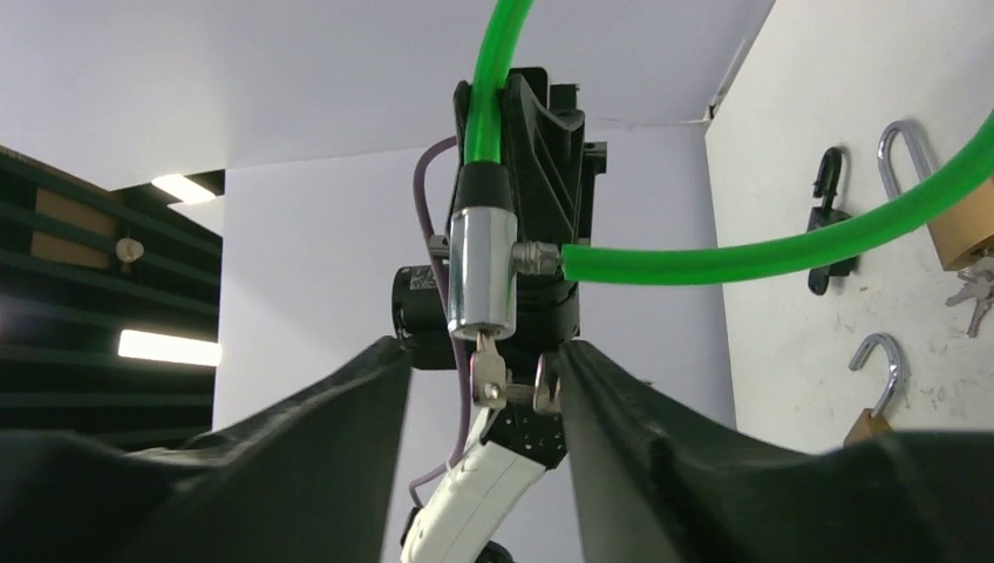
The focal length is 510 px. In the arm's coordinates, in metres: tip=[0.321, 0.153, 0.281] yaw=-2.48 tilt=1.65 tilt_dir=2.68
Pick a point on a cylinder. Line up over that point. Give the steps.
Cylinder: pixel (484, 225)
Spot straight below the gripper: (483, 343)
Gap right in the image ≈ 0.003 m
Gap up in the image ≈ -0.038 m (as if seen from straight overhead; perspective puts the point's pixel above the landing spot)
Image right, in the arm's axes = (cos(yaw), sin(yaw)) = (cos(-2.48), sin(-2.48)) = (-0.789, -0.614)
Image up, in the arm's axes = (-sin(yaw), cos(yaw)) = (0.614, -0.789)
Move = gap right × image right + gap up × image up = 0.003 × (-0.789, -0.614) + (-0.038) × (0.614, -0.789) = (-0.026, 0.028) m
Goal = tip + move = (0.321, 0.153) + (-0.026, 0.028) = (0.295, 0.181) m
Length of the move = √((-0.026)² + 0.028²) = 0.038 m
Already lined up (within 0.02 m)? 0.038 ≥ 0.02, so no
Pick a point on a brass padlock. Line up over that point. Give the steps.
Brass padlock: pixel (867, 419)
Spot straight below the gripper: (483, 343)
Gap right in the image ≈ 0.323 m
Gap up in the image ≈ 0.027 m (as if seen from straight overhead; perspective puts the point's pixel below the landing spot)
Image right, in the arm's axes = (cos(yaw), sin(yaw)) = (cos(-2.48), sin(-2.48)) = (-0.789, -0.614)
Image up, in the arm's axes = (-sin(yaw), cos(yaw)) = (0.614, -0.789)
Move = gap right × image right + gap up × image up = 0.323 × (-0.789, -0.614) + 0.027 × (0.614, -0.789) = (-0.238, -0.220) m
Goal = tip + move = (0.321, 0.153) + (-0.238, -0.220) = (0.083, -0.067) m
Length of the move = √((-0.238)² + (-0.220)²) = 0.324 m
Already lined up (within 0.02 m)? 0.324 ≥ 0.02, so no
